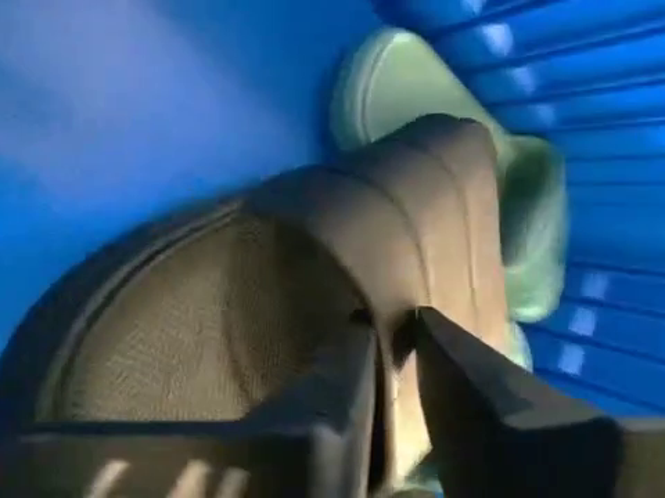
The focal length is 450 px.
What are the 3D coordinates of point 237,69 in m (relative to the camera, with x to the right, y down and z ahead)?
(-0.043, -0.081, 0.206)

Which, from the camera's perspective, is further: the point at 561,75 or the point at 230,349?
the point at 561,75

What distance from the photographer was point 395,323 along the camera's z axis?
11.0 cm

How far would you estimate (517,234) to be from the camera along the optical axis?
280 millimetres

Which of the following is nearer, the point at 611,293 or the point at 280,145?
the point at 280,145

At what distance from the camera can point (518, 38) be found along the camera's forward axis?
23.4 cm

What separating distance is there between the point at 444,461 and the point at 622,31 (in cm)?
22.0

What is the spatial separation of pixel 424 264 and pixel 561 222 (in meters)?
0.238

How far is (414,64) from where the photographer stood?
24.0 cm

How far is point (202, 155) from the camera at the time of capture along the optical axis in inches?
7.86

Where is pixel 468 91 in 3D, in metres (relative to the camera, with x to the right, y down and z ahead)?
(0.085, -0.098, 0.275)

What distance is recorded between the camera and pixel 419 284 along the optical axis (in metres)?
0.121

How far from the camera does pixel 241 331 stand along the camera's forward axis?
0.523 feet

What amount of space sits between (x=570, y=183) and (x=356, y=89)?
0.649 feet

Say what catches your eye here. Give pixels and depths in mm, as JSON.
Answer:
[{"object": "green slide", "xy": [389, 69], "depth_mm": 231}, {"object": "black slide", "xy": [183, 305], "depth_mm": 158}]

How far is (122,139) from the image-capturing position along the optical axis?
17.8 centimetres

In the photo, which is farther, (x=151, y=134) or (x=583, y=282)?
(x=583, y=282)

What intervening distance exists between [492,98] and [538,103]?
2.8 centimetres
